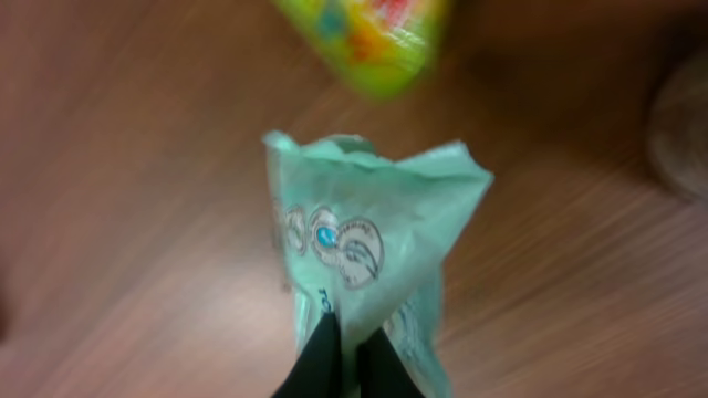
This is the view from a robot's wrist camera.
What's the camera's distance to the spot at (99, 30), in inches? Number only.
9.9
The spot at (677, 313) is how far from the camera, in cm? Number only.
15.4
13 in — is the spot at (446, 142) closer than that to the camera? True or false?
True
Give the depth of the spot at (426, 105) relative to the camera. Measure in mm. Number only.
182
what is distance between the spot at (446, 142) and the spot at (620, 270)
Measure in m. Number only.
0.097
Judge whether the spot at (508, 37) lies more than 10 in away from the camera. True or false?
False
